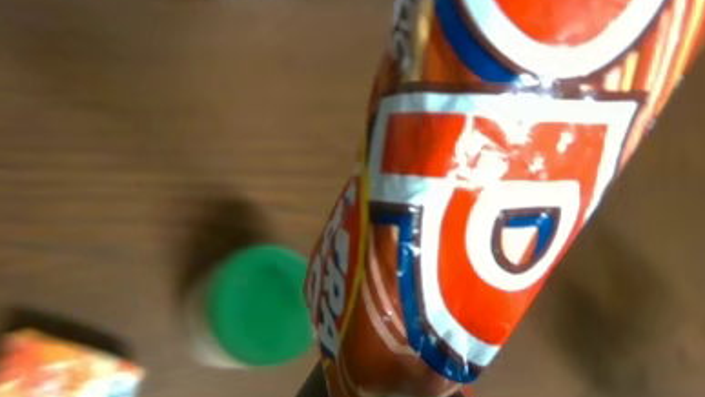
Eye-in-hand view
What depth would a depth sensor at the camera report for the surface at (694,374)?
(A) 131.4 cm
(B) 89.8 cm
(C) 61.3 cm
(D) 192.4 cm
(C) 61.3 cm
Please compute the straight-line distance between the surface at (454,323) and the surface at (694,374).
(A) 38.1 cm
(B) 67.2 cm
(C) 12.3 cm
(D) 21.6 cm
(B) 67.2 cm
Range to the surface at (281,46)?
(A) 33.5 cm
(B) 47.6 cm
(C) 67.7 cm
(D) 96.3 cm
(B) 47.6 cm
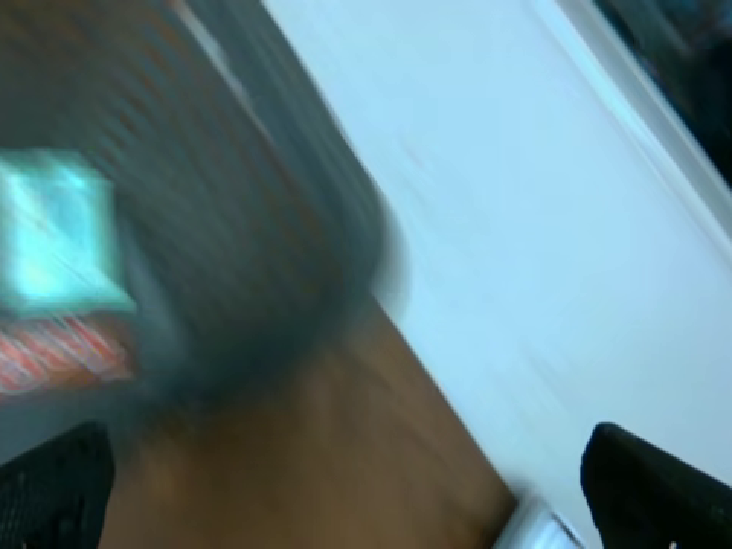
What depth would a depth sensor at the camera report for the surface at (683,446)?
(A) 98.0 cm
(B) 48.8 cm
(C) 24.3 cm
(B) 48.8 cm
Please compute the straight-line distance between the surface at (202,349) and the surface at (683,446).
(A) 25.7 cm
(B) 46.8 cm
(B) 46.8 cm
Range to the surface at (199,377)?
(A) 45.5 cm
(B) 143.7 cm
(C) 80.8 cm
(A) 45.5 cm
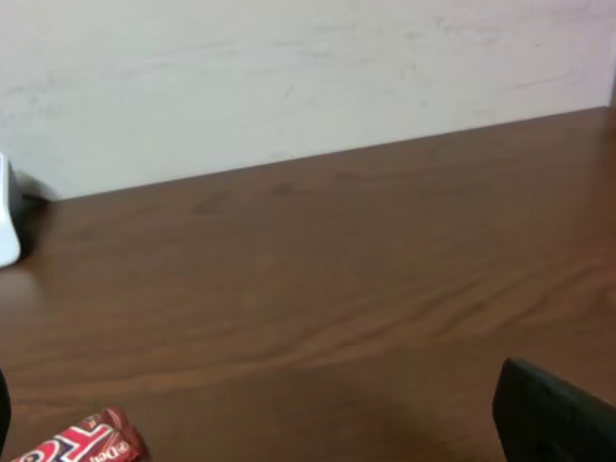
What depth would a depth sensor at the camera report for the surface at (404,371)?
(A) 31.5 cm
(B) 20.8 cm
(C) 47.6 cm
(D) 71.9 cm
(A) 31.5 cm
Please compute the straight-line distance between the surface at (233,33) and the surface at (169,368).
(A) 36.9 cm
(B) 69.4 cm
(A) 36.9 cm
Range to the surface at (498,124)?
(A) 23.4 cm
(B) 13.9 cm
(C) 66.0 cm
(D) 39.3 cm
(C) 66.0 cm
